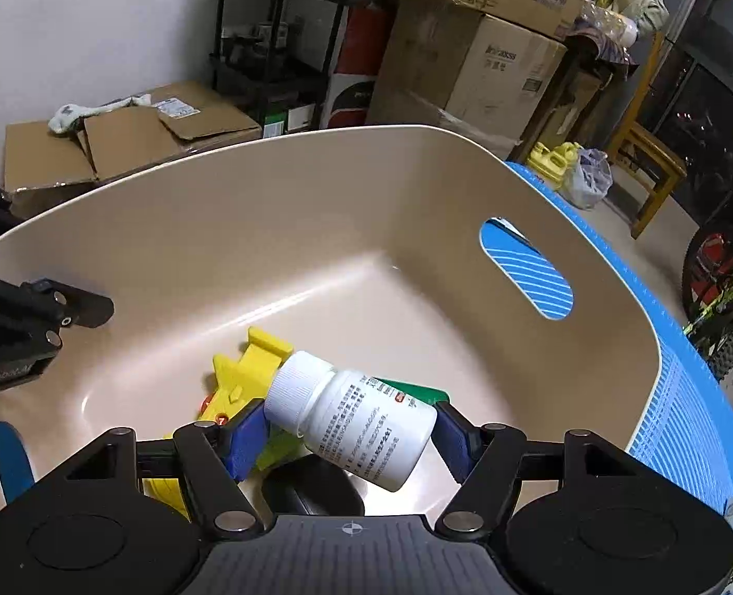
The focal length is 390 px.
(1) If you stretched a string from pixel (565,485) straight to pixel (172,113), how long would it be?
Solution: 0.981 m
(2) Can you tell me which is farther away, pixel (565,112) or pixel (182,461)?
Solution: pixel (565,112)
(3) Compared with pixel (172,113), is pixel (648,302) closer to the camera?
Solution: yes
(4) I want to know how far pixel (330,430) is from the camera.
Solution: 0.117 m
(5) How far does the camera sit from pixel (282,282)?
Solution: 0.252 m
